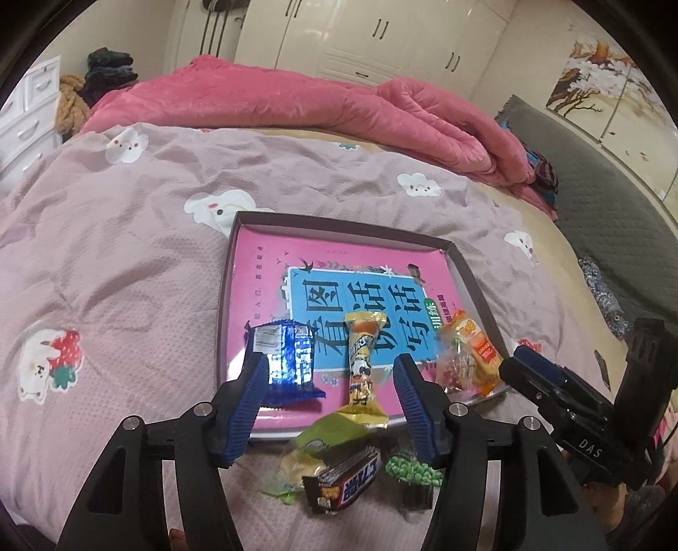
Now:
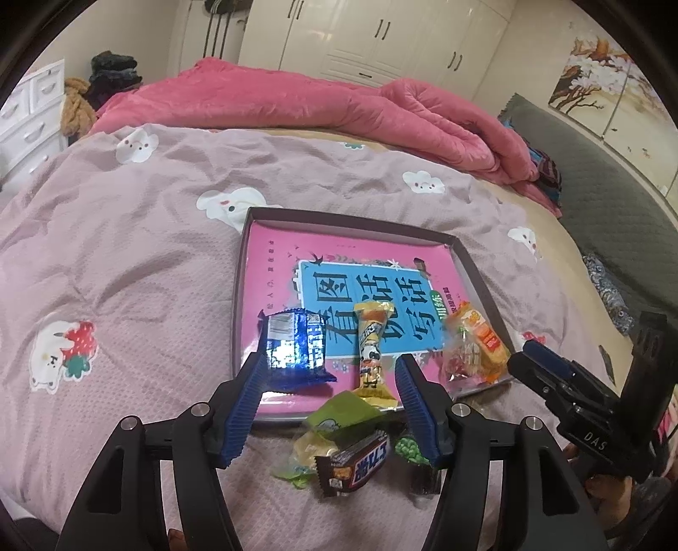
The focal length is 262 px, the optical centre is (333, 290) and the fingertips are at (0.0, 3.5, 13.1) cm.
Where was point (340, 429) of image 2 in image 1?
[328, 448]
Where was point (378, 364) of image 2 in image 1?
[368, 379]
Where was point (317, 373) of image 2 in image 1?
[305, 388]
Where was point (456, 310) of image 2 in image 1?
[451, 319]
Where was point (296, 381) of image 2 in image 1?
[284, 397]
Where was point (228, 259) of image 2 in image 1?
[214, 266]
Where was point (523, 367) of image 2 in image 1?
[515, 373]
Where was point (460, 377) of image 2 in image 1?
[454, 390]
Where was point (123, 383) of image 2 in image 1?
[108, 395]
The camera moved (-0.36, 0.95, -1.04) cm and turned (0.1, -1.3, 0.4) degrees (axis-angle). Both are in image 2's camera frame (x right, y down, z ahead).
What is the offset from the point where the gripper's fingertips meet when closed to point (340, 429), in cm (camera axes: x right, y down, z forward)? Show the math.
In image 1: (328, 448)
Lens distortion: too large to triangulate
Depth ≈ 15.7 cm
Right of the camera ≈ 0.4 cm
Down from the camera ≈ 9.2 cm
Offset = (right, down, depth) − fingertips = (0.4, 9.2, 15.7) − (0.0, 3.5, 13.1) = (0.4, 5.7, 2.6) cm
Between the fingers? no
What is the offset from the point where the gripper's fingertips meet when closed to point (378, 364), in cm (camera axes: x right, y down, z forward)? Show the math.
In image 1: (368, 379)
Lens distortion: too large to triangulate
Depth ≈ 19.5 cm
Right of the camera ≈ 3.4 cm
Down from the camera ≈ 5.7 cm
Offset = (right, down, depth) − fingertips = (3.4, 5.7, 19.5) − (0.0, 3.5, 13.1) = (3.4, 2.2, 6.4) cm
Between the fingers? no
